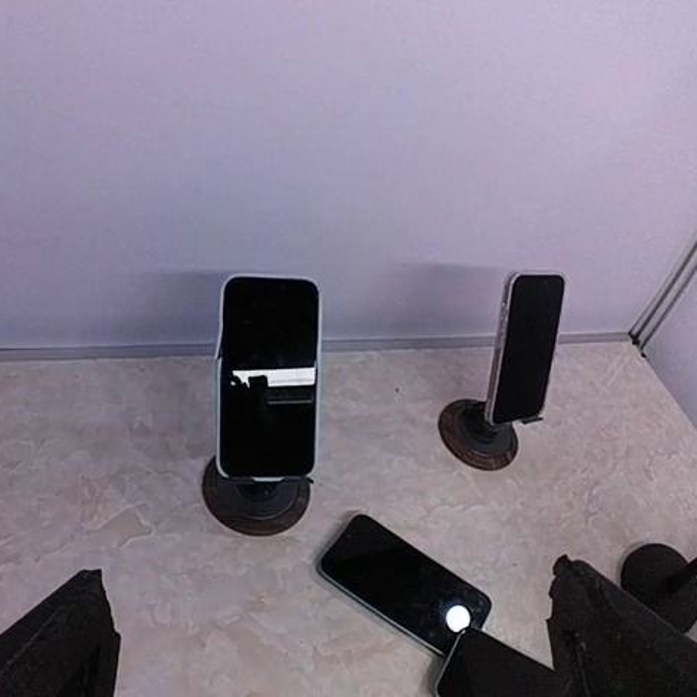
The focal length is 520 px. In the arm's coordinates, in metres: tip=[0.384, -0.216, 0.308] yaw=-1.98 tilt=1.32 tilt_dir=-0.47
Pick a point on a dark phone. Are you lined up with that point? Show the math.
Dark phone: at (371, 563)
Going straight down, the gripper lands: below the picture
Error right in the picture ≈ 0.104 m
Error up in the picture ≈ 0.148 m
Picture right, in the arm's axes = (cos(yaw), sin(yaw)) = (cos(-1.98), sin(-1.98)) = (-0.398, -0.917)
Picture up, in the arm's axes = (-sin(yaw), cos(yaw)) = (0.917, -0.398)
Move = error right · picture right + error up · picture up = 0.104 · (-0.398, -0.917) + 0.148 · (0.917, -0.398) = (0.094, -0.154) m
Target = tip + move = (0.384, -0.216) + (0.094, -0.154) = (0.478, -0.370) m
Distance to move = √(0.094² + (-0.154)²) = 0.180 m
Lined up (within 0.02 m)? 0.180 ≥ 0.02, so no
